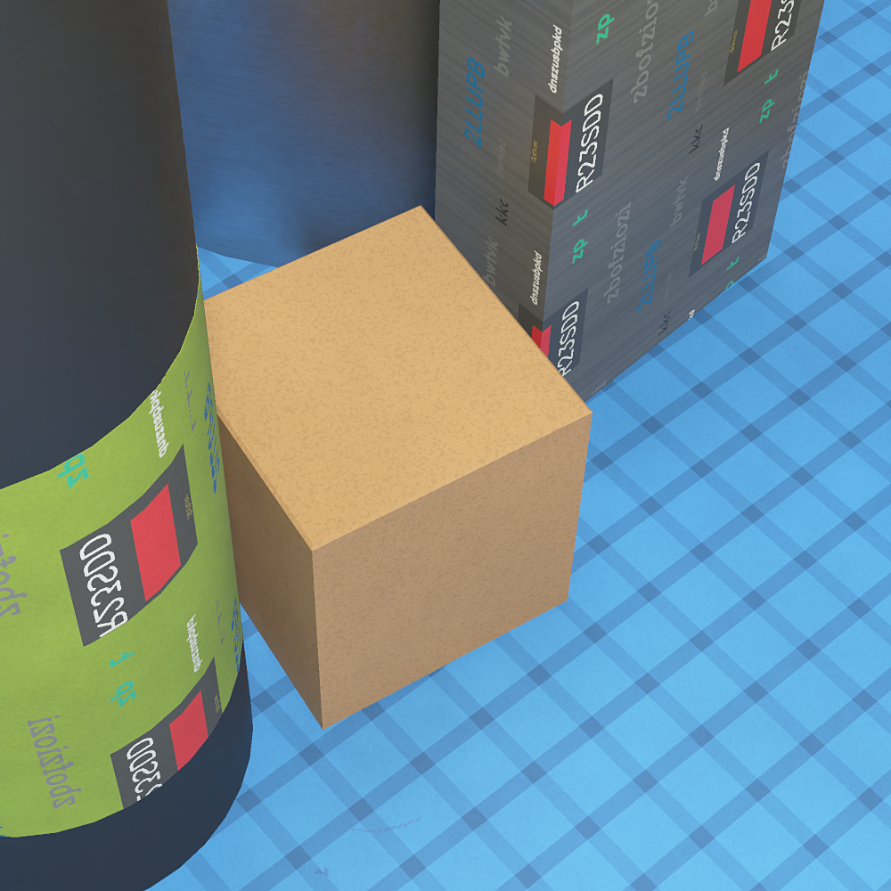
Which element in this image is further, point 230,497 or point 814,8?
point 814,8

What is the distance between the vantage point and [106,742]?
14.64 inches

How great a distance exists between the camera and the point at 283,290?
430mm

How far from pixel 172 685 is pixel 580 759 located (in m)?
0.113

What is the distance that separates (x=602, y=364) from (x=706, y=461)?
36 mm

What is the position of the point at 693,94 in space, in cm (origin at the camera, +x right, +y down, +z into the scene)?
(5.6, -7.9, 44.6)

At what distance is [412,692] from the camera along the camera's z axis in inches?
18.00

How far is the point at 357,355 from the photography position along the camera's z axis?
41.9cm

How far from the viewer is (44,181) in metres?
0.259

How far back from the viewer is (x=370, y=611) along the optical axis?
0.422 metres

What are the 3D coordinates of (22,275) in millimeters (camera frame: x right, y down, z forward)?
(-58, -23, 269)

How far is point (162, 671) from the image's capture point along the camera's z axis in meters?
0.369

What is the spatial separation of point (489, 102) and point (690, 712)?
14.7 centimetres

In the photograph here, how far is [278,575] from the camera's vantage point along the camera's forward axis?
1.390 ft

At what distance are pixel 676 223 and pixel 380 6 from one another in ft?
0.293

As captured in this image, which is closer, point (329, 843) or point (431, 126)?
point (329, 843)

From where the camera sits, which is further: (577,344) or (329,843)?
(577,344)
